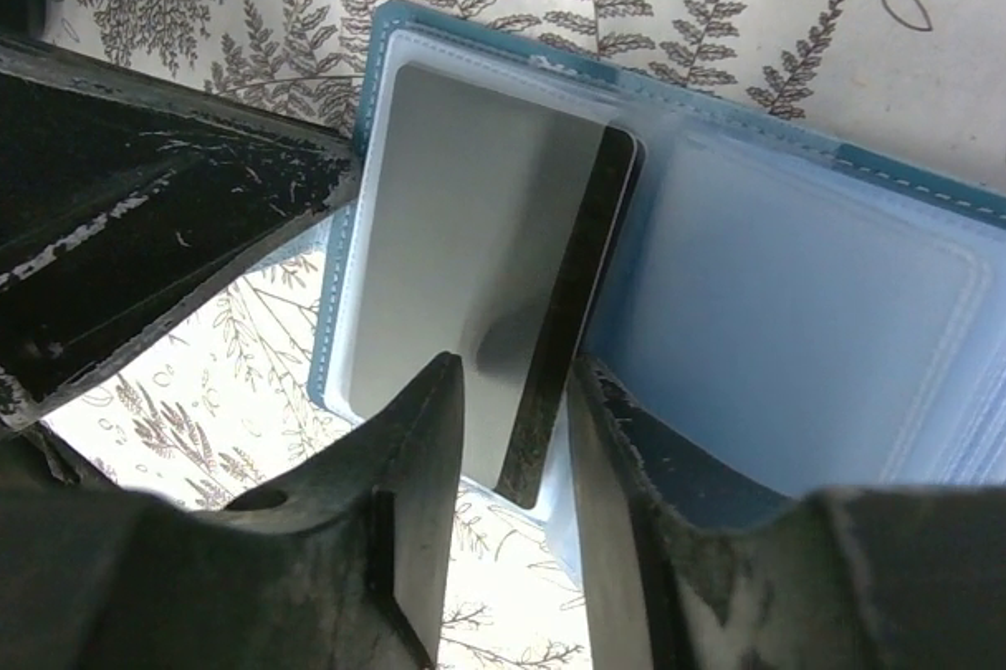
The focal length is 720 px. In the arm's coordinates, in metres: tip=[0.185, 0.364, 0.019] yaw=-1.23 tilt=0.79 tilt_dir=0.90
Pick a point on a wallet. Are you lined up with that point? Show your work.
Wallet: pixel (879, 326)
Where the gripper would land if it went straight down: (519, 365)
Error right in the picture: about 0.066 m
Error up in the picture: about 0.017 m
Picture right, in the arm's axes = (cos(yaw), sin(yaw)) = (cos(-1.23), sin(-1.23)) = (0.334, -0.942)
Picture up, in the arm's axes = (-sin(yaw), cos(yaw)) = (0.942, 0.334)
Move = error right * picture right + error up * picture up = 0.066 * (0.334, -0.942) + 0.017 * (0.942, 0.334) = (0.038, -0.056) m
Goal = tip + move = (0.185, 0.364) + (0.038, -0.056) = (0.223, 0.308) m
Length of the move = sqrt(0.038^2 + (-0.056)^2) = 0.068 m
Lined up (within 0.02 m)? 0.068 >= 0.02, so no
